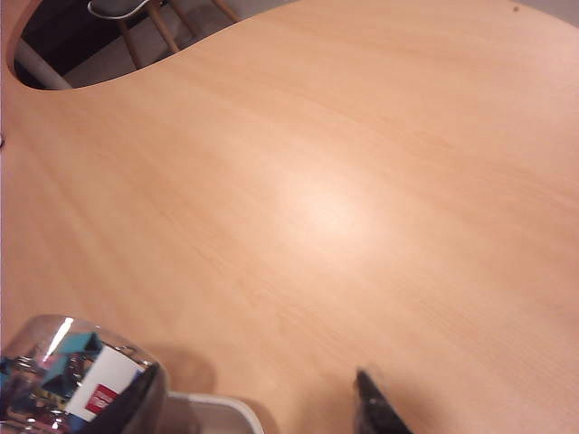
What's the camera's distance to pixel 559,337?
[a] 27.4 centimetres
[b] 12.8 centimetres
[a] 27.4 centimetres

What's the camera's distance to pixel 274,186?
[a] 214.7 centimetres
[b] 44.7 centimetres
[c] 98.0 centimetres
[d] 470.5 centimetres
[b] 44.7 centimetres

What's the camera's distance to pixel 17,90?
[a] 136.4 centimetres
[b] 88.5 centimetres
[b] 88.5 centimetres

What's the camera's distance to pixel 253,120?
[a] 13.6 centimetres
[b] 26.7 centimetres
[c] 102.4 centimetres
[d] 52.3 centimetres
[d] 52.3 centimetres

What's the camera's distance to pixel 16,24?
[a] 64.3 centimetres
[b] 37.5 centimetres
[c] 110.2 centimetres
[c] 110.2 centimetres

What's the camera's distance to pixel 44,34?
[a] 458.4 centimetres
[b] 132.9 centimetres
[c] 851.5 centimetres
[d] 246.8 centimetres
[d] 246.8 centimetres

